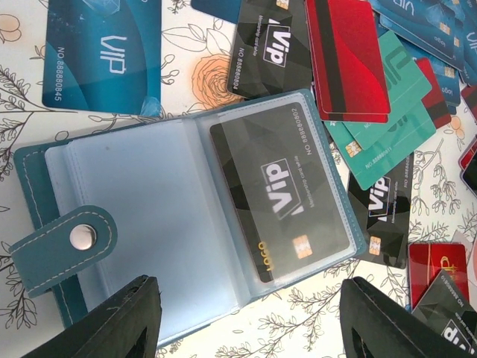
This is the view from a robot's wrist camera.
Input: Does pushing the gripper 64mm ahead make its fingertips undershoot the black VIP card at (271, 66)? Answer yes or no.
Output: Yes
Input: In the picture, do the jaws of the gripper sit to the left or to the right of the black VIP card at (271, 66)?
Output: left
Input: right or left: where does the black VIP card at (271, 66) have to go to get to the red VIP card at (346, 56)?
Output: right
